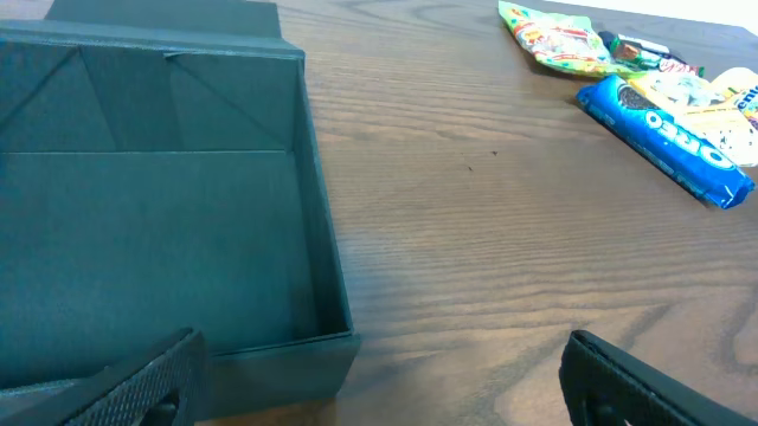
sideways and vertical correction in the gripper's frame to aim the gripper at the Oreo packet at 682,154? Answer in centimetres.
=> The in-plane displacement from the gripper axis to the Oreo packet at 682,154 amounts to 28.9 centimetres right and 3.8 centimetres down.
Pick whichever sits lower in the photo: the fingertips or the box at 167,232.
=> The fingertips are lower in the photo.
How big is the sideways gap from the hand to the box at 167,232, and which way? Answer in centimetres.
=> Laterally, the box at 167,232 lies away from the gripper tips by 12.9 centimetres left.
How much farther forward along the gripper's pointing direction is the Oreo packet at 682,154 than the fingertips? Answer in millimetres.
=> The forward offset of the Oreo packet at 682,154 from the gripper's fingertips along the gripper's pointing direction is 283 millimetres.
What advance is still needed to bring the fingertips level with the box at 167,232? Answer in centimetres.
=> Projected onto the approach axis, the distance from the fingertips to the box at 167,232 comes to 13.2 centimetres.
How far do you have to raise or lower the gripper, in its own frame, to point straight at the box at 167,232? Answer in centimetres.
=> In the gripper's frame, the vertical correction needed to align with the box at 167,232 is 4.0 centimetres down.
